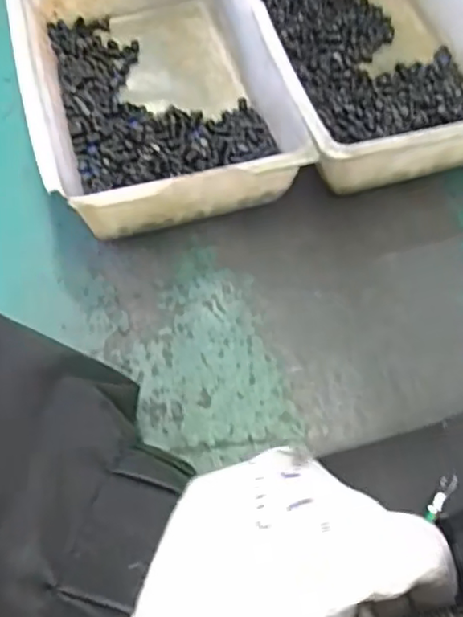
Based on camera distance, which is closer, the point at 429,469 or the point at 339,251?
the point at 429,469

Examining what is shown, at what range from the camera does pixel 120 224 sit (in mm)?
337

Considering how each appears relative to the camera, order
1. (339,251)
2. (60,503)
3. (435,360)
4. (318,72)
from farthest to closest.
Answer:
(318,72), (339,251), (435,360), (60,503)

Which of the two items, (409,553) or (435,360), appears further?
(435,360)

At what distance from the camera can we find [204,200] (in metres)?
0.337

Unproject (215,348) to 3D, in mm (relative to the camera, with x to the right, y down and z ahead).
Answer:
(-8, 21, 328)

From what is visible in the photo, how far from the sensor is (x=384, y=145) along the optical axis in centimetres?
31.2

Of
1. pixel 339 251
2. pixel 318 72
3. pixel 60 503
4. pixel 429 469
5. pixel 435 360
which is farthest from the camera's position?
pixel 318 72

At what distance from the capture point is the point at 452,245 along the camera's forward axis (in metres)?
0.345

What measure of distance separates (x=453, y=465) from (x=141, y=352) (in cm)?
16.0

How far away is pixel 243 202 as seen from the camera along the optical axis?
352mm

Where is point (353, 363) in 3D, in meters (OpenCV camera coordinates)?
(0.062, 0.028, 0.322)

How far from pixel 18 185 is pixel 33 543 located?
0.238m

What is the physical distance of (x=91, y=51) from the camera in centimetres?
41.9

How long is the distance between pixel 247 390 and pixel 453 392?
0.333ft

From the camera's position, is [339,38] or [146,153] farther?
[339,38]

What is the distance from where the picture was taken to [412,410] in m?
0.307

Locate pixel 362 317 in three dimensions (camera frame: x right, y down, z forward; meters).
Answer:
(0.070, 0.005, 0.334)

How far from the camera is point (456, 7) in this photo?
0.390 m

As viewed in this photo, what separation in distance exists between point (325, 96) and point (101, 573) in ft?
0.950

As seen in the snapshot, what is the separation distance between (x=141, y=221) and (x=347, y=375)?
0.136 metres

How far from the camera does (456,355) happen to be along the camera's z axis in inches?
12.47
